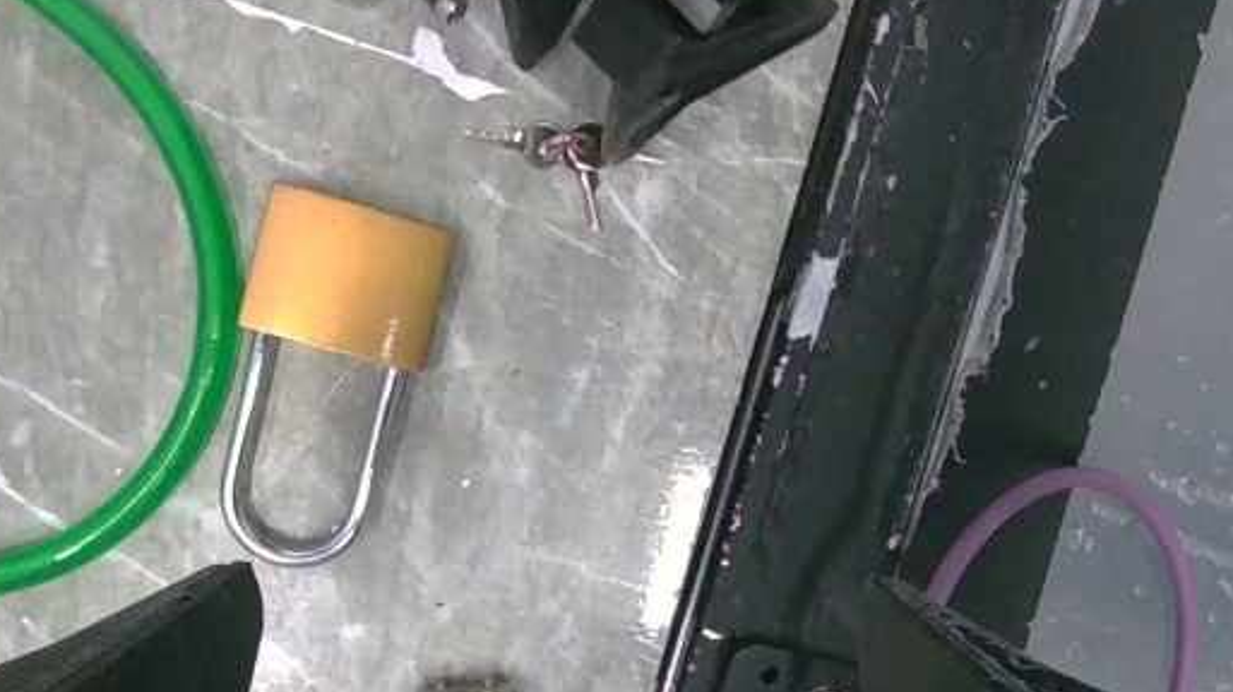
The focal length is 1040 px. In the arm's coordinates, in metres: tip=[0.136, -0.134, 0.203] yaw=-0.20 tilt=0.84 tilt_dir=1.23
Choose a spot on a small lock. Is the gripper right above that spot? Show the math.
Small lock: pixel (349, 265)
Going straight down, the gripper lands at: (491, 490)
Gap right in the image ≈ -0.044 m
Gap up in the image ≈ 0.070 m
Image right, in the arm's axes = (cos(yaw), sin(yaw)) = (cos(-0.20), sin(-0.20)) = (0.980, -0.199)
Image up, in the arm's axes = (-sin(yaw), cos(yaw)) = (0.199, 0.980)
Move = gap right × image right + gap up × image up = -0.044 × (0.980, -0.199) + 0.070 × (0.199, 0.980) = (-0.029, 0.077) m
Target = tip + move = (0.136, -0.134) + (-0.029, 0.077) = (0.107, -0.057) m
Length of the move = √((-0.029)² + 0.077²) = 0.082 m
Lined up (within 0.02 m)? 0.082 ≥ 0.02, so no
